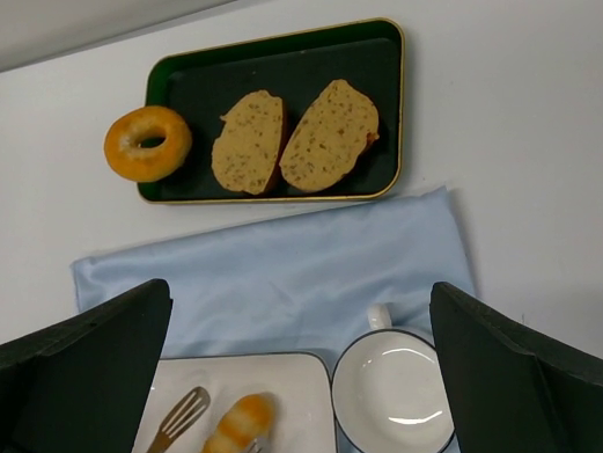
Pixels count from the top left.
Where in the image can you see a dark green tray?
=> 306,68
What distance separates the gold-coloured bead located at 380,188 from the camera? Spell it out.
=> No gold-coloured bead in view.
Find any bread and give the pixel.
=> 228,451
